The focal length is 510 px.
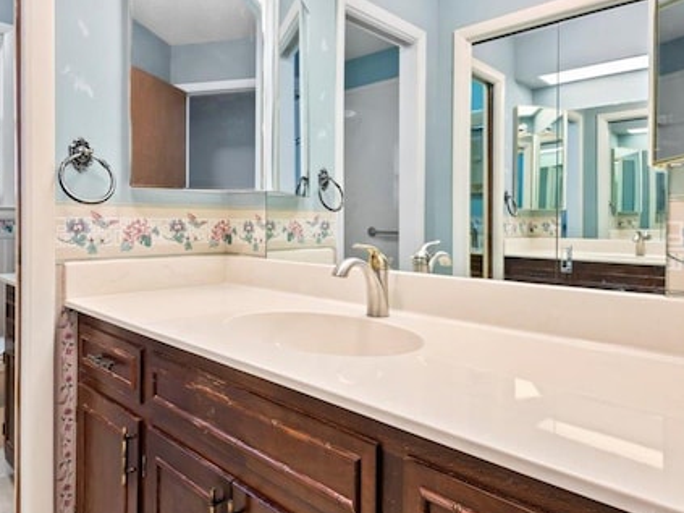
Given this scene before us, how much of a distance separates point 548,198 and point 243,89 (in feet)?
3.76

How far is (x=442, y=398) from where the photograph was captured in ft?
2.25

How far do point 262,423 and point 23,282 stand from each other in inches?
38.6

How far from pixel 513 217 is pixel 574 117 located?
0.81ft

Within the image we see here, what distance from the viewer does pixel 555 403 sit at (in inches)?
26.7

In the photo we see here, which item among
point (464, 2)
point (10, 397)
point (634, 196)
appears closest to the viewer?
point (634, 196)

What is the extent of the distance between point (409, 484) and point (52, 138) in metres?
1.36

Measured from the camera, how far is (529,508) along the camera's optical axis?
54cm

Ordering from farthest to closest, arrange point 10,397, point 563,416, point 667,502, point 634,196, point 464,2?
point 10,397, point 464,2, point 634,196, point 563,416, point 667,502

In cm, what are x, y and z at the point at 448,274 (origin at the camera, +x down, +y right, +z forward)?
(4, 26, 130)

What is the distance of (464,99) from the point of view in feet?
4.24

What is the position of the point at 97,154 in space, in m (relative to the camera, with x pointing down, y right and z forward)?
(-0.32, -0.76, 1.55)

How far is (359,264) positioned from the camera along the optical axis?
1243 mm

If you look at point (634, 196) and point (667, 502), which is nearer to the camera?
point (667, 502)

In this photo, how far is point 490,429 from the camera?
1.91 feet

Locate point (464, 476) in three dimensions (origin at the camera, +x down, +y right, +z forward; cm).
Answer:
(25, 14, 59)

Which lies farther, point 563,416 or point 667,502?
point 563,416

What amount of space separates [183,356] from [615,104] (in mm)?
1011

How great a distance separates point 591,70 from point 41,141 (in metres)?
1.40

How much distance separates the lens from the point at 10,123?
9.20 feet

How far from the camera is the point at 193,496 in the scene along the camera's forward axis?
3.32 ft

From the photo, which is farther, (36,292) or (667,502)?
(36,292)

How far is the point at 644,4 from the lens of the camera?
103 cm
